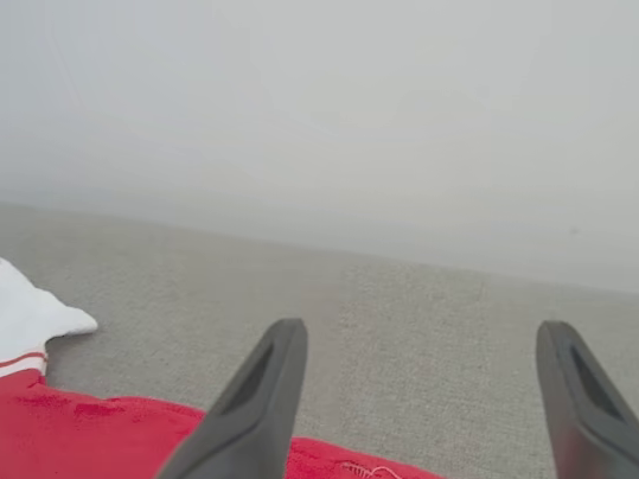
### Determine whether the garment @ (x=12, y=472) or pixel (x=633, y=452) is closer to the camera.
Pixel (x=633, y=452).

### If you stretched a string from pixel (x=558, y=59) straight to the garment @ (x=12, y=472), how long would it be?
54 centimeters.

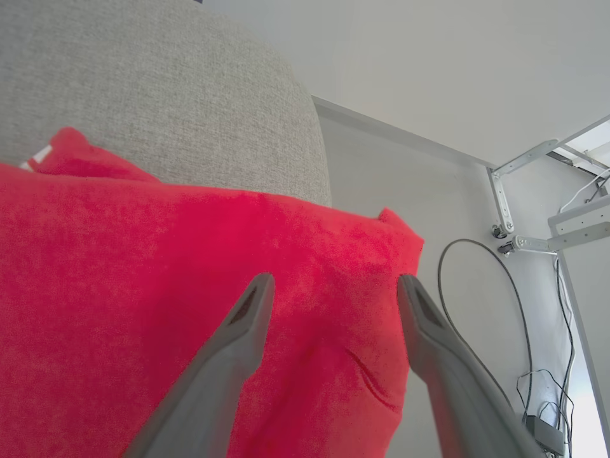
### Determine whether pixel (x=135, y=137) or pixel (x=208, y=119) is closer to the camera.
Pixel (x=135, y=137).

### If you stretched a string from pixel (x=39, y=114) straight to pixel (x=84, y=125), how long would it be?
2 centimeters.

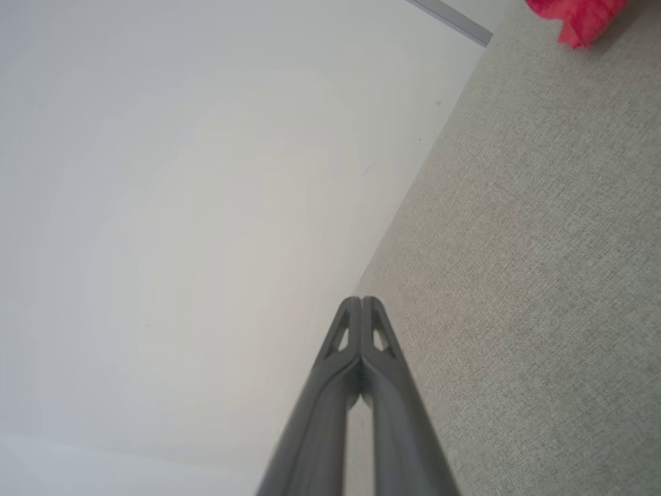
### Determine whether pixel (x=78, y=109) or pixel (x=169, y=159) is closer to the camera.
Pixel (x=78, y=109).

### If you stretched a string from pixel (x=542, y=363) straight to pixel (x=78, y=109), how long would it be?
62 centimeters.

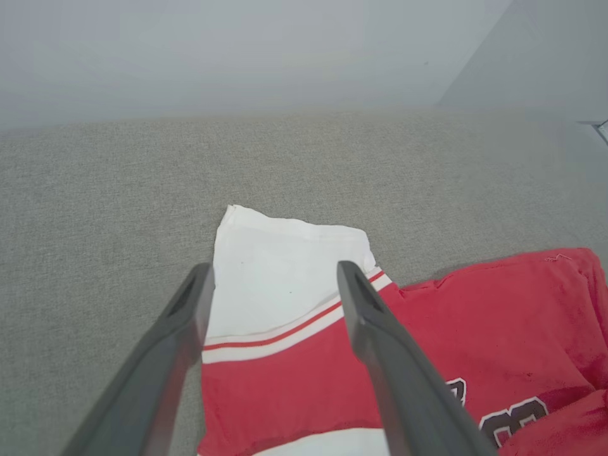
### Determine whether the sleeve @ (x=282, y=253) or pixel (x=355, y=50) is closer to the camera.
The sleeve @ (x=282, y=253).

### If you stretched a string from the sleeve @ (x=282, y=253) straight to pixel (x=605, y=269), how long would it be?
40 centimeters.

